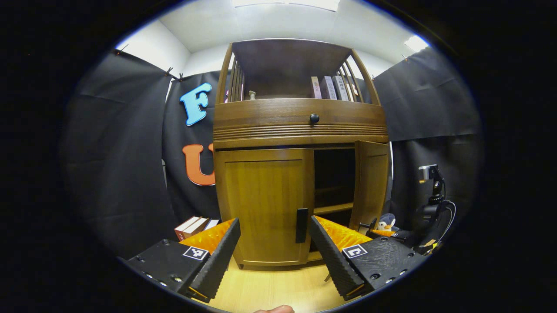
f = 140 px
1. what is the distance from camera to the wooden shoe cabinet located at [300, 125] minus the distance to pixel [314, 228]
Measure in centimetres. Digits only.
23.0
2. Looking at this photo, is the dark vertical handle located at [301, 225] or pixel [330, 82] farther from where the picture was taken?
pixel [330, 82]
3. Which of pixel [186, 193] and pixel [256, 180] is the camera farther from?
pixel [186, 193]
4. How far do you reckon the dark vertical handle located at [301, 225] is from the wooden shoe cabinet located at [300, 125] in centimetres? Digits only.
32.4
